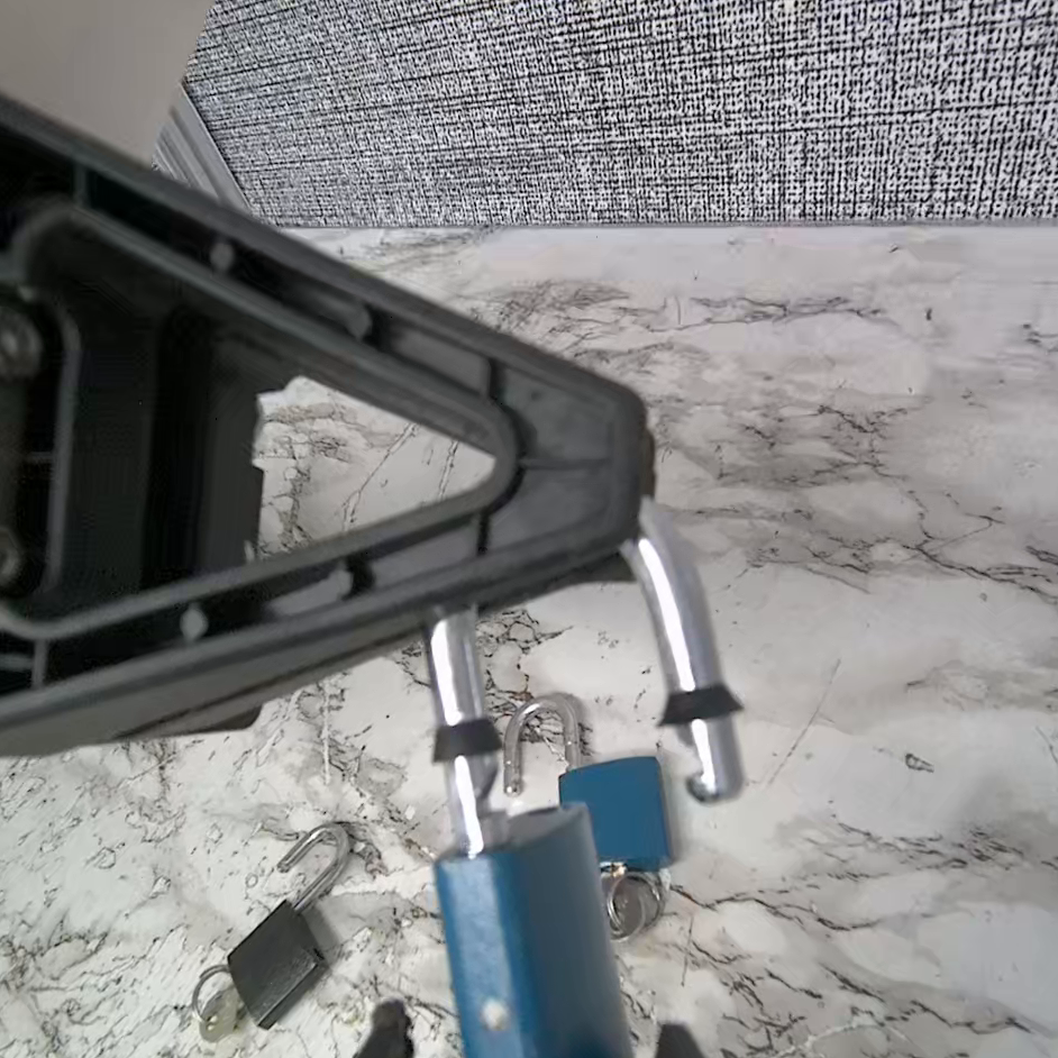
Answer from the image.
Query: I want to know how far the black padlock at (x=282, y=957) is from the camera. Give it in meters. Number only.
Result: 0.269
